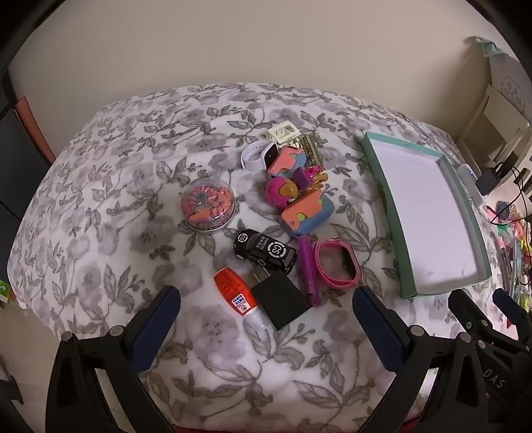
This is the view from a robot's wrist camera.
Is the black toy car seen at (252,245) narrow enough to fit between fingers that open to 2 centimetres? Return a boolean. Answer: False
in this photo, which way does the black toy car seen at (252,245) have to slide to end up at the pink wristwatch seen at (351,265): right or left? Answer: Right
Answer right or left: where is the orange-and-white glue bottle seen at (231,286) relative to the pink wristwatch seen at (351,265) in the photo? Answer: Left
